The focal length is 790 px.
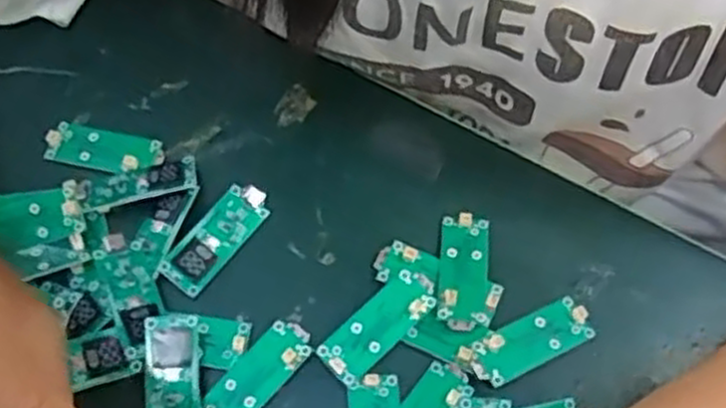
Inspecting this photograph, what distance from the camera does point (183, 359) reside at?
0.966 feet

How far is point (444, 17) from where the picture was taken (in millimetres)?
301

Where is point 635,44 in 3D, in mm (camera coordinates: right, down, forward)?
(100, -59, 290)

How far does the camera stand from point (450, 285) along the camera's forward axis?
312 millimetres

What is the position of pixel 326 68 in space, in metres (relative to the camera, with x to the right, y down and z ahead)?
(-0.017, -0.062, 0.365)

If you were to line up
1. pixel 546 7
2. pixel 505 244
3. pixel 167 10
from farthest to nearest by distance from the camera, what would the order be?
pixel 167 10, pixel 505 244, pixel 546 7

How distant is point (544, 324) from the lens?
307 mm

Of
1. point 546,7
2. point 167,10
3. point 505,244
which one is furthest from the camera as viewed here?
point 167,10

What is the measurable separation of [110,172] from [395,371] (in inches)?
5.86

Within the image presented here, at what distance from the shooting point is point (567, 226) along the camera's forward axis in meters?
0.335

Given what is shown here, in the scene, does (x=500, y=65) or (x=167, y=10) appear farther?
(x=167, y=10)

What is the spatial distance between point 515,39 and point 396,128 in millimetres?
68

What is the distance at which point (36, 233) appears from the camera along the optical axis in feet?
1.049

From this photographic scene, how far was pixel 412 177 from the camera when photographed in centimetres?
34.1

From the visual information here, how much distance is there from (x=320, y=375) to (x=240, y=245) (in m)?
0.065

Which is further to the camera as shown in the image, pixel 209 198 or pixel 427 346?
pixel 209 198

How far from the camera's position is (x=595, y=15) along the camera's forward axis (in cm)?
28.6

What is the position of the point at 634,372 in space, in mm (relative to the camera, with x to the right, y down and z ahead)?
(105, 65, 302)

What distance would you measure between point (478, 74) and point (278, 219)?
0.350ft

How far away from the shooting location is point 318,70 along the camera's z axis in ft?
1.198

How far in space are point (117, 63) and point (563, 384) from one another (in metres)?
0.244

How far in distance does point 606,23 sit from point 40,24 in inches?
10.16

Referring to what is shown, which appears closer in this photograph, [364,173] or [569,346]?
[569,346]
